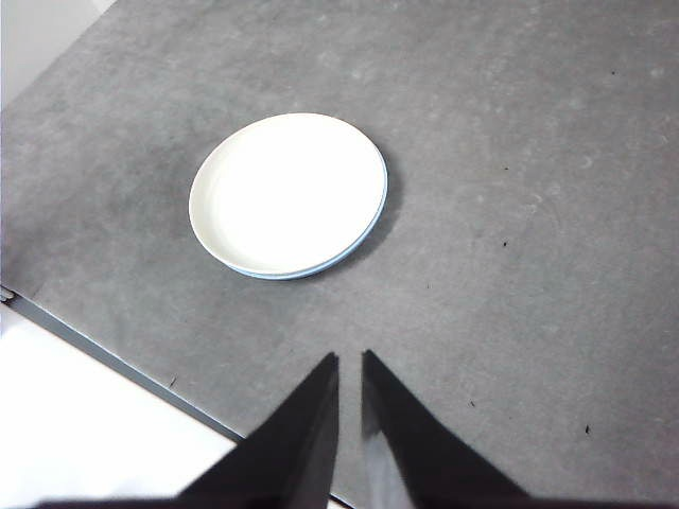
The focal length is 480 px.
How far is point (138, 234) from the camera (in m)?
0.542
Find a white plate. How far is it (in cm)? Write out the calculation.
Position in the image: (289, 195)
Opposite edges: (222, 261), (354, 128)
Apparent size = sqrt((354 - 222)**2 + (261 - 128)**2) = 187 px
Physical size ~ 19.4 cm
Distance = focal length * physical size / apparent size = 480 * 19.4 / 187 = 49.8 cm
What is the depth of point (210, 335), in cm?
45.7
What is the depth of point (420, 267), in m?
0.444
